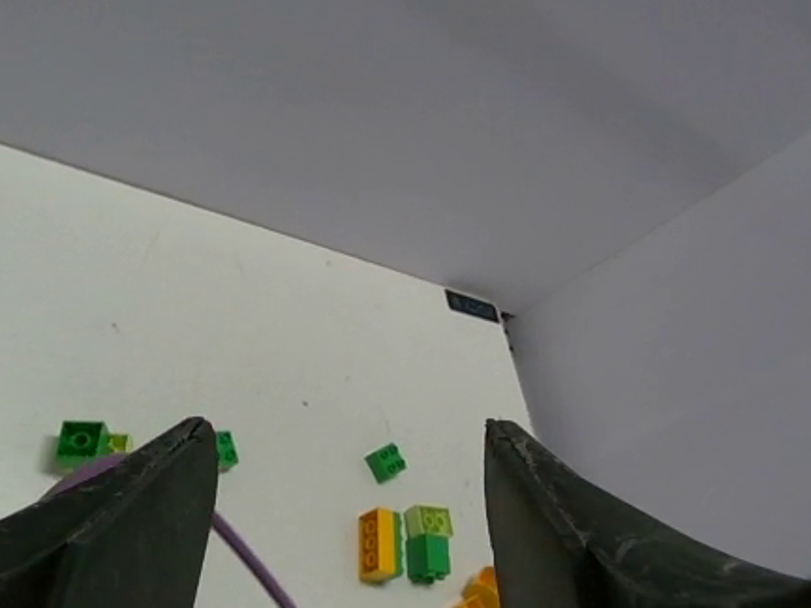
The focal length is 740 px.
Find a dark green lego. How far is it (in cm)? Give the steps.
Pixel: (428, 552)
Edges: (428, 535), (428, 582)
Span in pixels = 582 - 535 = 47 px
Actual span: about 4.6 cm
Distance from the camera = focal length * actual span / span in pixels = 740 * 4.6 / 47 = 72.4 cm
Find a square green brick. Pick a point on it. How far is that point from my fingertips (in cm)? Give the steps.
Where the fingertips would meet: pixel (348, 435), depth: about 14.9 cm
Square green brick: pixel (81, 443), depth: about 56.1 cm
Forward = object depth - fingertip depth = 56.1 - 14.9 = 41.2 cm
Right of the fingertips: about -21.9 cm
Down from the fingertips: about 5.3 cm
Straight-line distance = sqrt(forward^2 + right^2 + down^2) = sqrt(41.2^2 + (-21.9)^2 + 5.3^2) = 47.0 cm
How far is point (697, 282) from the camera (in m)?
0.94
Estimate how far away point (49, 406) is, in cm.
58.6
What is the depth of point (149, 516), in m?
0.10
